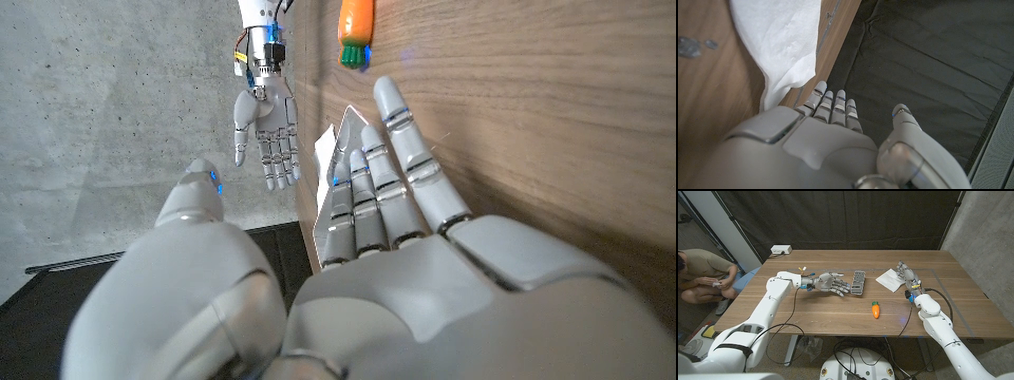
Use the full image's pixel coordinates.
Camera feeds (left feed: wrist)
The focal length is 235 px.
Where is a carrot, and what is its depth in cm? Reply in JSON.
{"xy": [356, 21], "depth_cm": 26.4}
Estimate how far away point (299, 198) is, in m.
0.94
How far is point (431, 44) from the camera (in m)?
0.19
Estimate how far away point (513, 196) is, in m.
0.14
